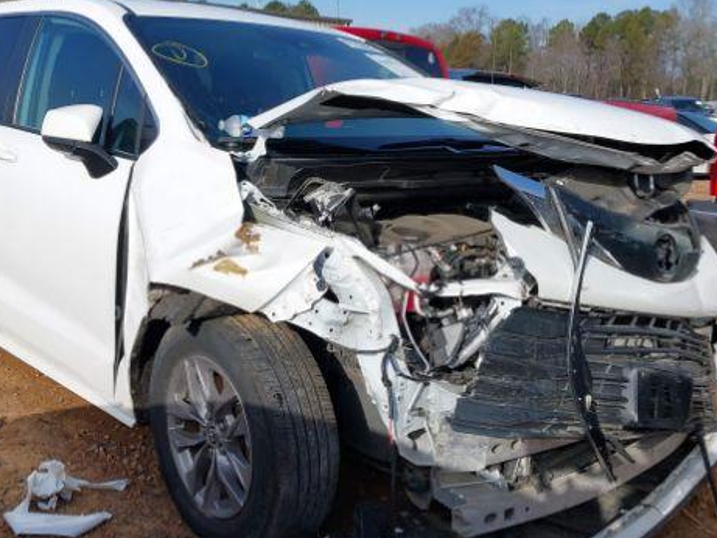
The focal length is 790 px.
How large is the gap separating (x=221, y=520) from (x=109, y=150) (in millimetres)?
1473

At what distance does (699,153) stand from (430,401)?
1459 mm

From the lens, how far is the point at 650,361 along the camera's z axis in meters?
2.51

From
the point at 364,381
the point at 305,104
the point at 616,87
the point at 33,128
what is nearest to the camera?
the point at 364,381

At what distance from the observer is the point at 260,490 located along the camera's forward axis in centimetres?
250

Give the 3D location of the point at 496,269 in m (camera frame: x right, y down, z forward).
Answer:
(0.42, 0.00, 2.44)

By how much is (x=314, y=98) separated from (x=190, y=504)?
1536 mm

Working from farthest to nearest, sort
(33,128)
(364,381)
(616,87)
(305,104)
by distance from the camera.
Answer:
(616,87)
(33,128)
(305,104)
(364,381)

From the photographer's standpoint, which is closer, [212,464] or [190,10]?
[212,464]

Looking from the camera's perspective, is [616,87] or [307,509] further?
[616,87]

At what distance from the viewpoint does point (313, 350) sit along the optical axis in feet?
8.95

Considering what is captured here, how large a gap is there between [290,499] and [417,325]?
2.21ft

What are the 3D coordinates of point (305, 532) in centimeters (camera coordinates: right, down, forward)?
(-17, 83, 250)

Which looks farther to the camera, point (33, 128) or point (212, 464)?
point (33, 128)

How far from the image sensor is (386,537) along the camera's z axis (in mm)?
2402

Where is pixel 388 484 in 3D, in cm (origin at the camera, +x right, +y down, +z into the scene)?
(11, 80, 297)

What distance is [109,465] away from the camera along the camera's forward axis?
3.36m

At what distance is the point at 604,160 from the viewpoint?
2.82m

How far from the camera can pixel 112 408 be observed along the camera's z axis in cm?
310

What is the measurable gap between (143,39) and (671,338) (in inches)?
88.2

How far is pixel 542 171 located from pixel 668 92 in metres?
53.6

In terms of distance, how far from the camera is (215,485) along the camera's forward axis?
2.78 meters

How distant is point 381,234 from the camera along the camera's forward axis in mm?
2644
